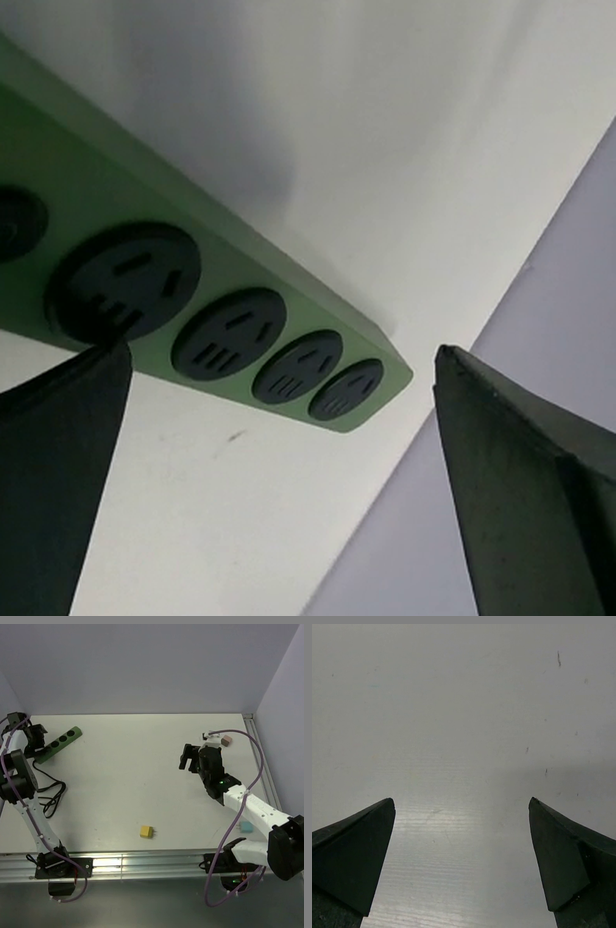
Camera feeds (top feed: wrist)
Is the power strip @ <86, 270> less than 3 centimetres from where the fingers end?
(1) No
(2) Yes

1

